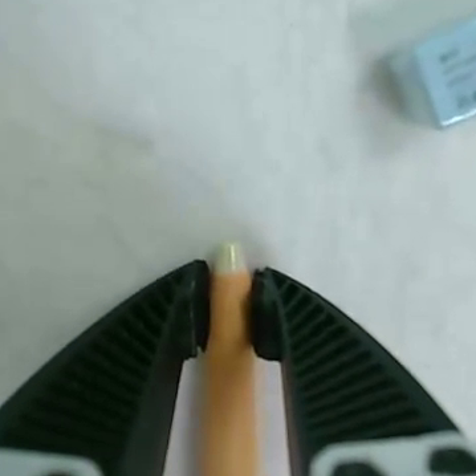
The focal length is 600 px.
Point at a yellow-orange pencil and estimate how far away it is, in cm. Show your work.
Location: (228, 459)
Edges: (206, 378), (253, 378)
Apparent size = 253 - 206 = 47 px
Physical size ~ 1.0 cm
Depth = focal length * physical size / apparent size = 600 * 1.0 / 47 = 12.8 cm
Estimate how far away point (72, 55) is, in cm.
12.5
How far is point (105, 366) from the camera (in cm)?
10.0
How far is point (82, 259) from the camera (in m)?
0.131
